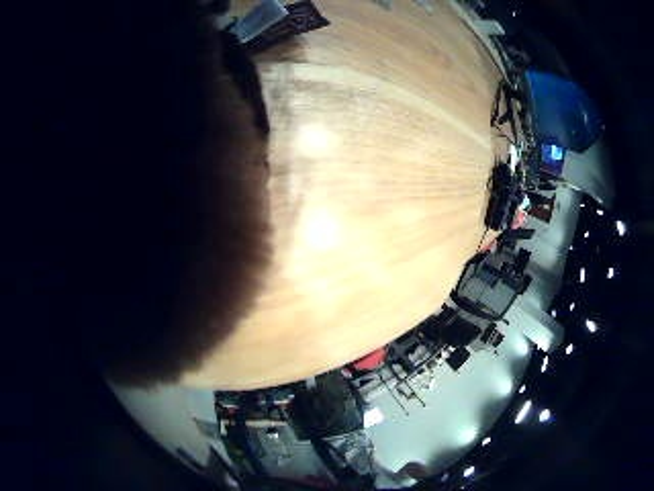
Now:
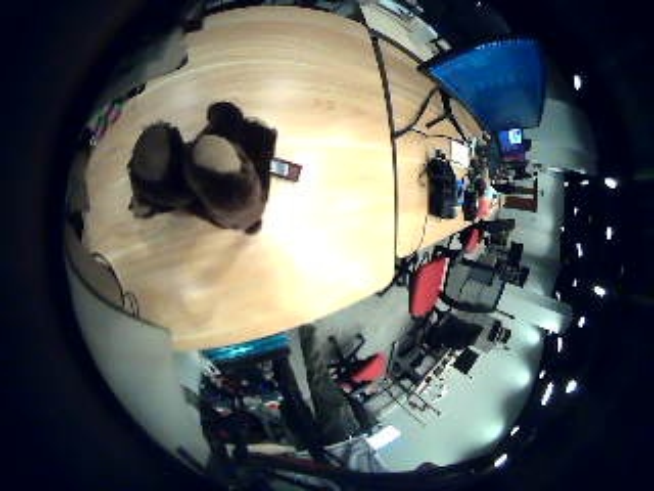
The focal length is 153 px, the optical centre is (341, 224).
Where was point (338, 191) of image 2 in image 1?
[443, 205]
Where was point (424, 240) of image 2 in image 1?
[471, 252]
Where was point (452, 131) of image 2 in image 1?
[510, 132]
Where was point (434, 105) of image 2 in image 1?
[502, 101]
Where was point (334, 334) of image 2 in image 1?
hidden
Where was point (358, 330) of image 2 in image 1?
hidden
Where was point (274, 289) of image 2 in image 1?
[326, 345]
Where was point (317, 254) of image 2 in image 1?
[394, 297]
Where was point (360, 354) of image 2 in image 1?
hidden
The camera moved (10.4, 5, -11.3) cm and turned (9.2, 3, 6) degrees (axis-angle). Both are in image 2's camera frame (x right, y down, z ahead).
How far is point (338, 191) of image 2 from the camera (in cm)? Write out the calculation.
In image 1: (443, 205)
Lens distortion: too large to triangulate
Depth by eye ≈ 26.3 cm
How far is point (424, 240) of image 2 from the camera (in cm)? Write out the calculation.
In image 1: (471, 252)
Lens distortion: too large to triangulate
Depth by eye ≈ 50.4 cm
